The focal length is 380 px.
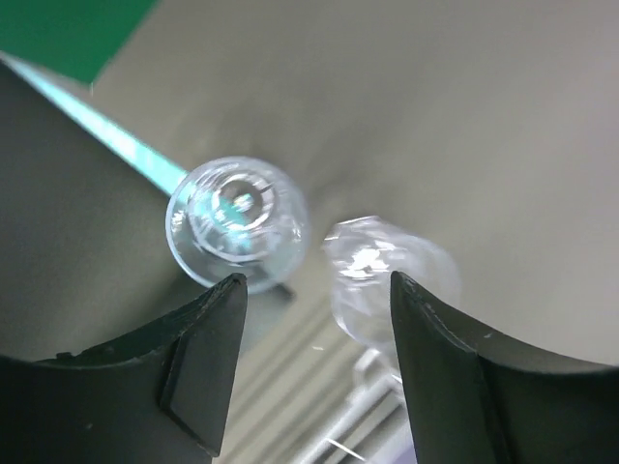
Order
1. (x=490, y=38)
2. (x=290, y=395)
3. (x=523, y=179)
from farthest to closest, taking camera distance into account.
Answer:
(x=290, y=395)
(x=523, y=179)
(x=490, y=38)

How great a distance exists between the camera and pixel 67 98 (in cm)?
27.2

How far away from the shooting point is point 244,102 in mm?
290

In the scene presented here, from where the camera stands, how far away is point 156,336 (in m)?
0.085

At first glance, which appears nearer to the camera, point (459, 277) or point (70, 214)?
point (70, 214)

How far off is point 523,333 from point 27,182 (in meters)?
0.465

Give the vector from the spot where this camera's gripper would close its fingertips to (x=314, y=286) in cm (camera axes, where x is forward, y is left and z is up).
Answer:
(19.1, 0.1, -2.9)

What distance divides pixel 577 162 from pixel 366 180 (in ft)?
0.651

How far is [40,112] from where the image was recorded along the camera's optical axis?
0.888 ft

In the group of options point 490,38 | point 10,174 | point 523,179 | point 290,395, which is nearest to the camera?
point 10,174

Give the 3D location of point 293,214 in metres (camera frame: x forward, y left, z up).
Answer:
(0.316, 0.017, 0.015)

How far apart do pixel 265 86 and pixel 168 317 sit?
0.764 ft

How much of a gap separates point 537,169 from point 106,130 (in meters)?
0.361

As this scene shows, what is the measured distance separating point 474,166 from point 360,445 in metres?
0.286

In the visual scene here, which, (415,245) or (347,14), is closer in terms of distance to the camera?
(347,14)

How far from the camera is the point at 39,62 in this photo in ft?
0.718

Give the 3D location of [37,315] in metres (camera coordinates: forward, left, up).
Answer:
(0.307, 0.228, -0.068)

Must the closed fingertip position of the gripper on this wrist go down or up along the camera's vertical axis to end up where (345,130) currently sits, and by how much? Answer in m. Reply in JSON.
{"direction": "up", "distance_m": 0.102}

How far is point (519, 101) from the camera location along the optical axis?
31.8 centimetres

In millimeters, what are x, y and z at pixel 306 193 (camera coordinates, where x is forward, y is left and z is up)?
(316, 7, 32)

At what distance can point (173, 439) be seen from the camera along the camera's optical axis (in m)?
0.078

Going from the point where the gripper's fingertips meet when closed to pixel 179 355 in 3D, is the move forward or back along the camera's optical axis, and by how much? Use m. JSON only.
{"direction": "back", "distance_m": 0.069}

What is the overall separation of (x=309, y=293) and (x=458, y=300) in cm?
14.6

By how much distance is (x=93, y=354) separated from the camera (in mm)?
72

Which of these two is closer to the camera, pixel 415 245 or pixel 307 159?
pixel 307 159

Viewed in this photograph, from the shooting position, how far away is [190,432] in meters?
0.087

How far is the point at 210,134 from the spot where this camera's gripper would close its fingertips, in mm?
191
